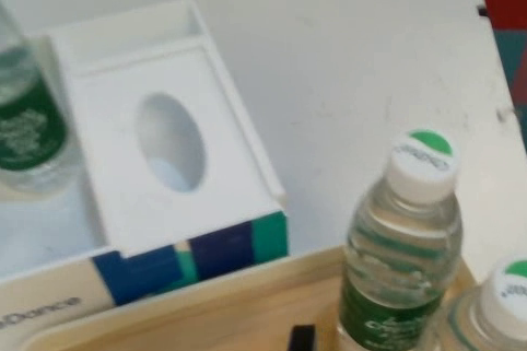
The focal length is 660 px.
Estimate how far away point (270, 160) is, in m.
0.52
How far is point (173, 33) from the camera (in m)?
0.51
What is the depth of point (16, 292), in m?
0.38
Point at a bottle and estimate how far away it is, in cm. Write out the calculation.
Position in the image: (406, 233)
Opposite edges: (347, 236), (457, 262)
Span in pixels = √((457 - 347)² + (262 - 236)²) = 113 px
Actual span ≈ 5.6 cm
Depth = focal length · actual span / span in pixels = 660 · 5.6 / 113 = 32.7 cm
